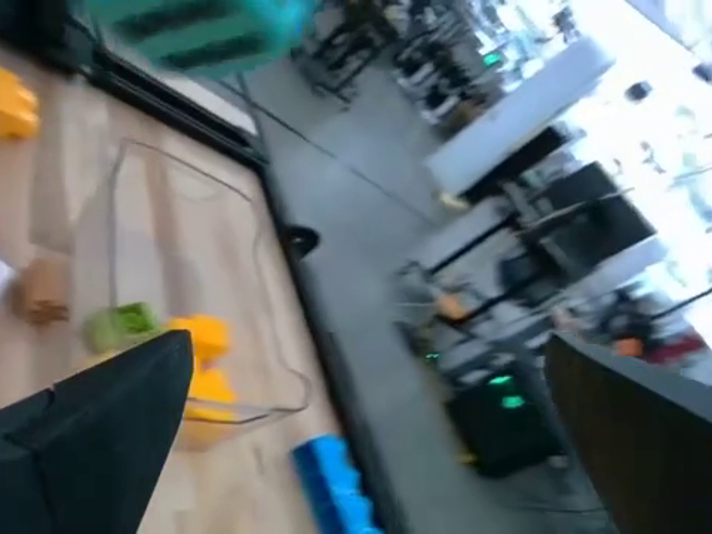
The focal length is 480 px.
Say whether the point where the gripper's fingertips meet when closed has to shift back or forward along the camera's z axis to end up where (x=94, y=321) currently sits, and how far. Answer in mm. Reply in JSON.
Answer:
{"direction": "forward", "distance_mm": 289}

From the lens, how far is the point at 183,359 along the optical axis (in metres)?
0.100

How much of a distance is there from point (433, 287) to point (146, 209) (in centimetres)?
341.2

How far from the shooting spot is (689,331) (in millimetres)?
3569

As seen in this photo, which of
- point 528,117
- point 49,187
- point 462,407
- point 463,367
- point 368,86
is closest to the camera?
point 49,187

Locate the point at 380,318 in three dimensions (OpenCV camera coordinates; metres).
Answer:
(0.154, 0.333, 3.173)

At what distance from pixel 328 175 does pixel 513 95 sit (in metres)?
1.824

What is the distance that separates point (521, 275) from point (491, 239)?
1.270 feet

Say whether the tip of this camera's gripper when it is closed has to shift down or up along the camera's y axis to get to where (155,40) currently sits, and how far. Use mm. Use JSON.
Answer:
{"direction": "up", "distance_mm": 112}

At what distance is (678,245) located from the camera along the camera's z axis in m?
3.914

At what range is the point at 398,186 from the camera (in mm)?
5155

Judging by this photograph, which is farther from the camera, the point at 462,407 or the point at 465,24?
the point at 465,24

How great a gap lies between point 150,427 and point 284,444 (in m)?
0.450

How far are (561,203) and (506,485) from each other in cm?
187.6

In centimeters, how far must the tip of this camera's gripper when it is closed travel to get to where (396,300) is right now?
348.5

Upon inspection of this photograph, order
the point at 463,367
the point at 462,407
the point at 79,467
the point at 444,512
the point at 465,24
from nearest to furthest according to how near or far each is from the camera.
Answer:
1. the point at 79,467
2. the point at 444,512
3. the point at 462,407
4. the point at 463,367
5. the point at 465,24

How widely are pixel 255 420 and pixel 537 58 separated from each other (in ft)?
15.757

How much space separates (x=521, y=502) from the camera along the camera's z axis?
3.207m

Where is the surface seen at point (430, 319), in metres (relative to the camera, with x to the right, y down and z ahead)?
(0.544, 0.386, 3.595)

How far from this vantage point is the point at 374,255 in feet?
12.283

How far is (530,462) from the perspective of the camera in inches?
113.07

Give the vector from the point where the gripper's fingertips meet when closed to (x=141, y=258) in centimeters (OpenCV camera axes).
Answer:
(-23.0, -2.7, 38.7)

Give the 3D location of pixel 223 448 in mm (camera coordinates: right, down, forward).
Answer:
(-123, 168, 440)

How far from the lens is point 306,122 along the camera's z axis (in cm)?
427.1

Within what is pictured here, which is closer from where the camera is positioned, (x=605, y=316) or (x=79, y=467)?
(x=79, y=467)

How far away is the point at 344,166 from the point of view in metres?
4.406

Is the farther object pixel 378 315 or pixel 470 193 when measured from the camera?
pixel 470 193
